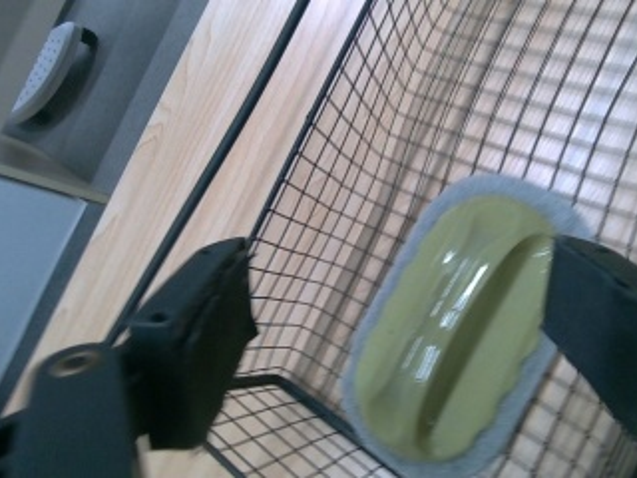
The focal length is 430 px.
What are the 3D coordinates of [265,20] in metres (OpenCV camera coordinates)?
(-0.037, -0.157, 0.315)

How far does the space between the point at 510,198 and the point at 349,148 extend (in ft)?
0.341

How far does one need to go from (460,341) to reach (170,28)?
1.565 m

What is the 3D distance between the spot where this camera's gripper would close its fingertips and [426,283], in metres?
0.071

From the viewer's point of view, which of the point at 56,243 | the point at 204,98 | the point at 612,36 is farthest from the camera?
the point at 56,243

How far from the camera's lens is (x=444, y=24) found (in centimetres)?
24.0

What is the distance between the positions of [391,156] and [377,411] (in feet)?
0.442

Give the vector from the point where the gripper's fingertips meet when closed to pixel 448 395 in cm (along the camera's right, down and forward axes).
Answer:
(3.2, 5.4, 5.3)

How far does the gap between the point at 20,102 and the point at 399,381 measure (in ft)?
5.769

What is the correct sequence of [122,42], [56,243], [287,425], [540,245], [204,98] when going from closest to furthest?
[540,245], [287,425], [204,98], [56,243], [122,42]

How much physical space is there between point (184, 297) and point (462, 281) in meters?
0.124

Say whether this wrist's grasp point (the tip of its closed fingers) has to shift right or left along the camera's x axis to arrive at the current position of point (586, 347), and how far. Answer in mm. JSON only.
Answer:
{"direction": "right", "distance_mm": 36}

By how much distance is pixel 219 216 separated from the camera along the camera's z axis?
0.978 feet

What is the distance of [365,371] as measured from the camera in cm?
18.4

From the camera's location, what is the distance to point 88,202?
131.2 cm

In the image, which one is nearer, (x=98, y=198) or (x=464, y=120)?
(x=464, y=120)

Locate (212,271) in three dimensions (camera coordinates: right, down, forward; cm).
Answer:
(-2.0, 0.6, 8.4)

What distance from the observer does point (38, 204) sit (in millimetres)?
1208

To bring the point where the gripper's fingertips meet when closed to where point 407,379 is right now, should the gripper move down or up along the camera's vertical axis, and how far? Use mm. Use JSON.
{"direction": "down", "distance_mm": 48}

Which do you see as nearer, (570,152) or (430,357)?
(430,357)

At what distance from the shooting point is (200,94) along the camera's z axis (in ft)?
1.095

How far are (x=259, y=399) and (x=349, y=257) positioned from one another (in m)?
0.097

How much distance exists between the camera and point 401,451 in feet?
0.558

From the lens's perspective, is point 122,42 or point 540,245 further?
point 122,42

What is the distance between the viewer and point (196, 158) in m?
0.322

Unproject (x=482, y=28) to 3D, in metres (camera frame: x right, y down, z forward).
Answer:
(0.090, -0.115, 0.228)

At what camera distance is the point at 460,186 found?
0.199 meters
